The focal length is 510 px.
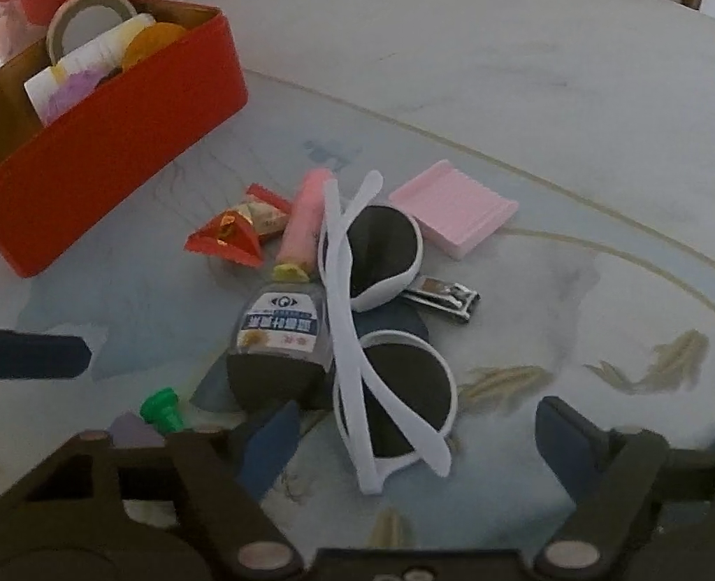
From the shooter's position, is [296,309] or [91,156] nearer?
[296,309]

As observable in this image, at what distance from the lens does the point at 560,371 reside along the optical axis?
173 millimetres

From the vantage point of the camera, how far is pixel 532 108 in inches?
10.49

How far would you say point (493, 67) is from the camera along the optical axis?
29.6cm

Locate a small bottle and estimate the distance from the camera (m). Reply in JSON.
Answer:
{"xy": [281, 345], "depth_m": 0.179}

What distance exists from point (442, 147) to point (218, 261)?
4.87 inches

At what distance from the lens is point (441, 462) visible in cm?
15.4

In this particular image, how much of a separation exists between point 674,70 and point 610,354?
0.232 meters

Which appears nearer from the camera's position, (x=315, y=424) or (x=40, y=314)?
(x=315, y=424)

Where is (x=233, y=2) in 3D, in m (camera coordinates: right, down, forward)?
(-0.125, -0.271, 0.432)

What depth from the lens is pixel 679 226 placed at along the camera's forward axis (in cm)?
20.3

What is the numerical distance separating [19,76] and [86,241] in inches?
7.69

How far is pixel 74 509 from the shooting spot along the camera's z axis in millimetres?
62

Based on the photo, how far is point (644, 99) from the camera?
0.261 meters

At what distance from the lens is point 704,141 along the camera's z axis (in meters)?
0.234

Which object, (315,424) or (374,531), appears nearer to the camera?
(374,531)

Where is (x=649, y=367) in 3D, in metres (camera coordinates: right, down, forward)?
(0.106, 0.029, 0.167)
